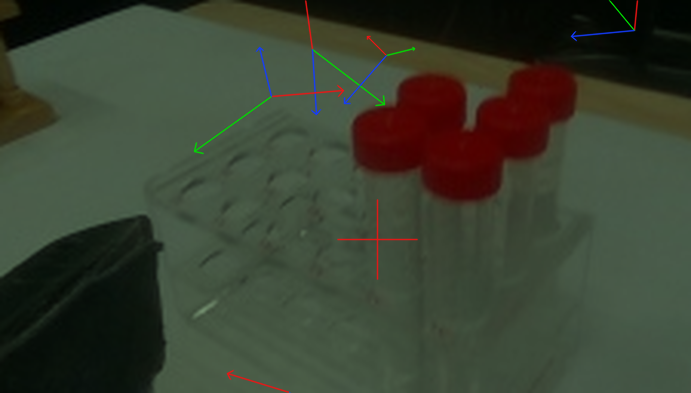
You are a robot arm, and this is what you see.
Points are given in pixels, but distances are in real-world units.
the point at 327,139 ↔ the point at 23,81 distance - 37.4 cm
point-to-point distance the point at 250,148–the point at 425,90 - 11.6 cm
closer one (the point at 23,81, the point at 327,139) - the point at 327,139
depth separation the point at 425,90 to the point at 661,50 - 183.7 cm
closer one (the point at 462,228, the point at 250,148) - the point at 462,228
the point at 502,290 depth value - 20.4 cm
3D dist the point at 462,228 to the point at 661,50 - 212.3 cm
